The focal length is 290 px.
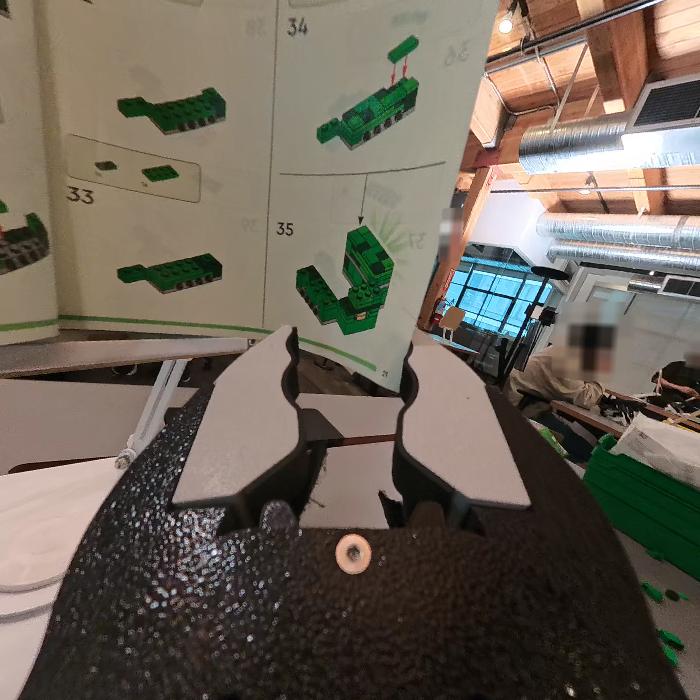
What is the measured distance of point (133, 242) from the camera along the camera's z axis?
0.467ft

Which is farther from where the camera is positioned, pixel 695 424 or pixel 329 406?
pixel 695 424

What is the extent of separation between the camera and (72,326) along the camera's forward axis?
136mm

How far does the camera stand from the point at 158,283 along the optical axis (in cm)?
15.0

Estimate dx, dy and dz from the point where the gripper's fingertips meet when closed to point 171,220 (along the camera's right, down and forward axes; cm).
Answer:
(-9.0, -5.5, 0.2)

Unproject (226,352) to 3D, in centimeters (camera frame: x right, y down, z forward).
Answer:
(-9.1, 0.1, 21.7)

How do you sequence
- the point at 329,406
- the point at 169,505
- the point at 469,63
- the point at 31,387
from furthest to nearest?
the point at 329,406
the point at 31,387
the point at 469,63
the point at 169,505

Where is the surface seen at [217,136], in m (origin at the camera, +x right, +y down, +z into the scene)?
(-0.065, -0.105, 0.145)

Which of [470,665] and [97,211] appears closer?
[470,665]

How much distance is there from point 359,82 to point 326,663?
0.180 m

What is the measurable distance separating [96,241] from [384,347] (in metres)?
0.142

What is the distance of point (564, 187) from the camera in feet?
14.089

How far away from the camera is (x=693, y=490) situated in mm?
462

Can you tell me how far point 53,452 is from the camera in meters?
0.272

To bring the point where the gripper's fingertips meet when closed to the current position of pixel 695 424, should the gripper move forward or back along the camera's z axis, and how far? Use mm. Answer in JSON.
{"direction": "forward", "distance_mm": 2107}

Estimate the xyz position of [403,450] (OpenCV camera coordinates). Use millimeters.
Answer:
(13, 25, 72)

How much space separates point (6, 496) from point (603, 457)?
2.622 ft

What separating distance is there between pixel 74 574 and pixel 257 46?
201 mm

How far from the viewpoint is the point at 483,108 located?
321.5 cm

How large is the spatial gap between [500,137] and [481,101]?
54.0cm

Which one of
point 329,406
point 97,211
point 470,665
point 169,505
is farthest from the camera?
point 329,406

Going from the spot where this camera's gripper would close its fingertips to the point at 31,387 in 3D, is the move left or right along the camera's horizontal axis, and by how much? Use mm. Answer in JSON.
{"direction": "left", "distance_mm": 371}

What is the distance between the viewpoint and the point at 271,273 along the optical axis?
160 mm

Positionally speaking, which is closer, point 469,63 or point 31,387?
point 469,63

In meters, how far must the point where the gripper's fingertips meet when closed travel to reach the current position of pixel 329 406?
0.466

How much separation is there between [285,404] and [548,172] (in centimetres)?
376.9

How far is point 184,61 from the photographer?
0.444 ft
